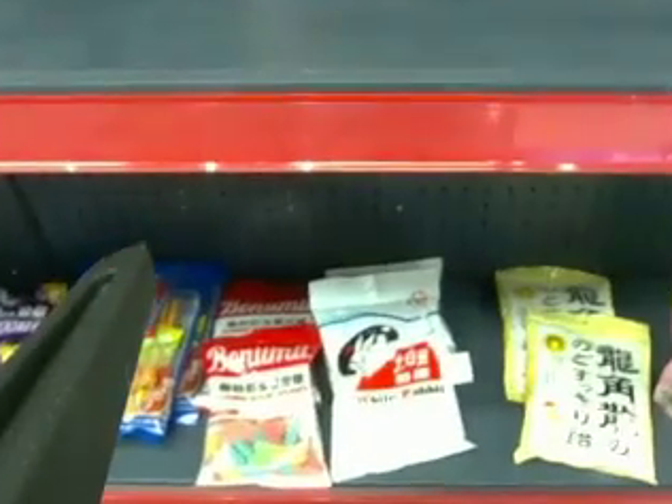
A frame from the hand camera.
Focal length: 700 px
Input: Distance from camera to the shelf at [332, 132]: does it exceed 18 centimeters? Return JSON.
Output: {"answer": true}
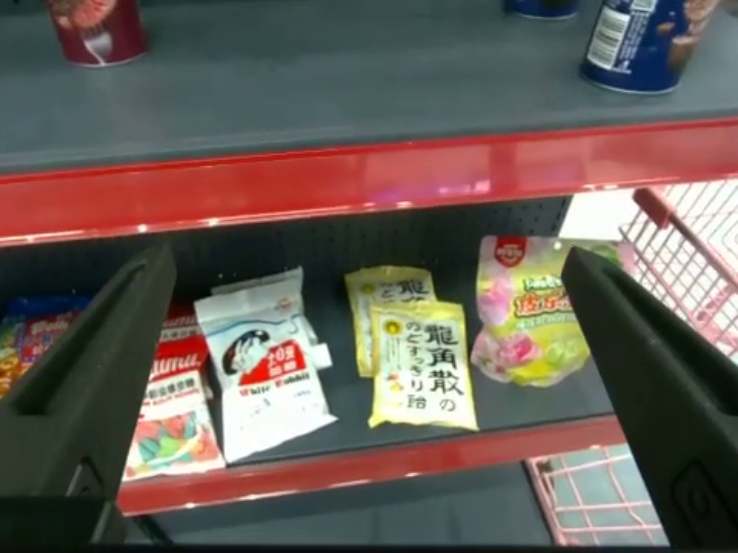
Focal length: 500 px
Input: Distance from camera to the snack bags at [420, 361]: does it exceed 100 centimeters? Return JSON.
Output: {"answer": false}
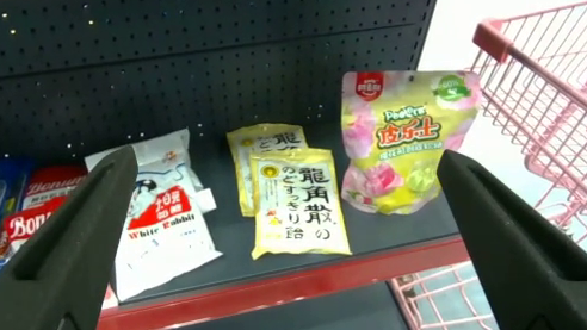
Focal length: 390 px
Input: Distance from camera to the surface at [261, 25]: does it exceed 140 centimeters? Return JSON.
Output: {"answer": false}
